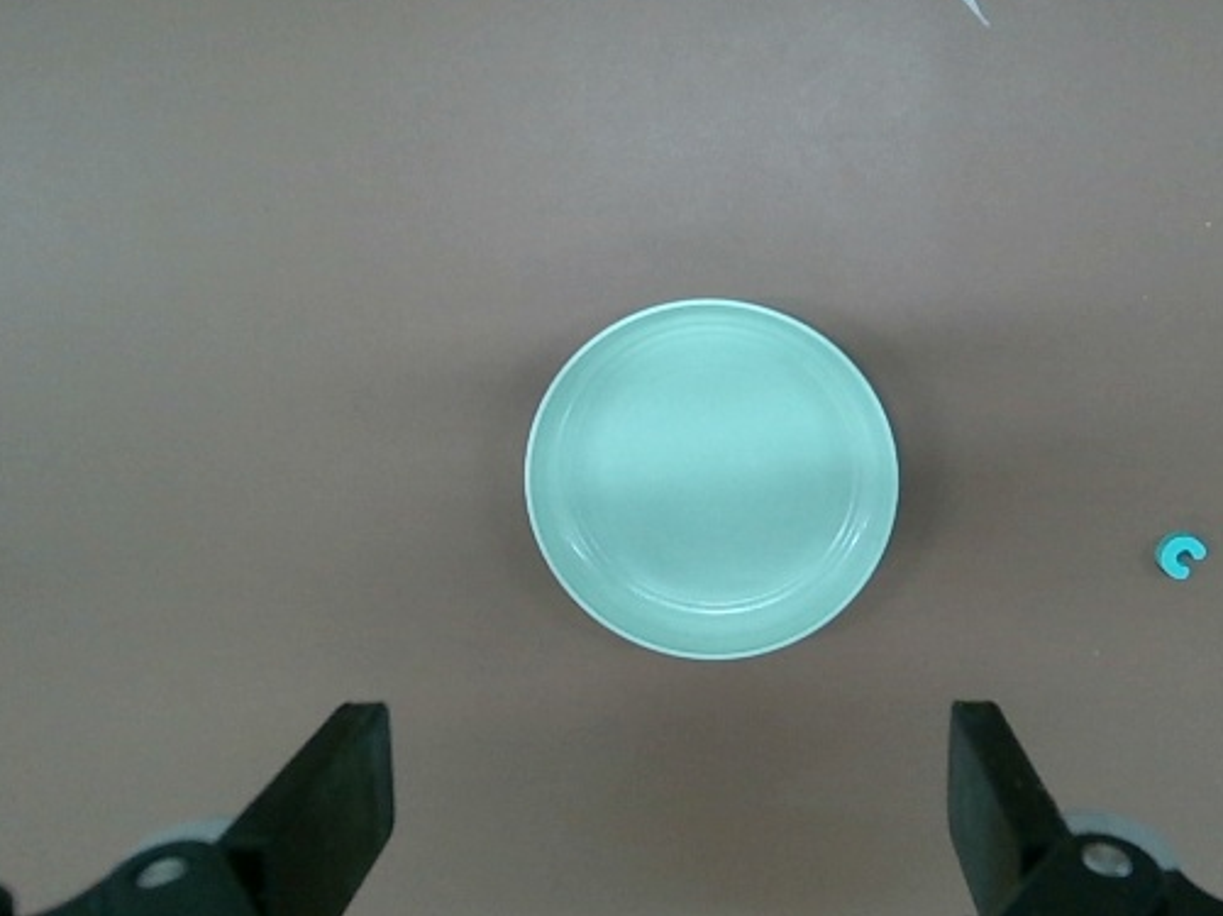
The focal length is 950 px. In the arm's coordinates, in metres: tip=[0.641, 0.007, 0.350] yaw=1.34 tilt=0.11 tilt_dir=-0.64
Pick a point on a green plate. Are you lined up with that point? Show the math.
Green plate: at (714, 477)
Spot straight below the gripper: (741, 359)
Error right in the picture ≈ -0.016 m
Error up in the picture ≈ -0.066 m
Picture right, in the arm's axes = (cos(yaw), sin(yaw)) = (cos(1.34), sin(1.34)) = (0.229, 0.973)
Picture up, in the arm's axes = (-sin(yaw), cos(yaw)) = (-0.973, 0.229)
Move = error right * picture right + error up * picture up = -0.016 * (0.229, 0.973) + (-0.066) * (-0.973, 0.229) = (0.061, -0.031) m
New position = tip + move = (0.641, 0.007) + (0.061, -0.031) = (0.702, -0.024) m
Distance to move = sqrt(0.061^2 + (-0.031)^2) = 0.068 m
Lined up (within 0.02 m)? 0.068 >= 0.02, so no
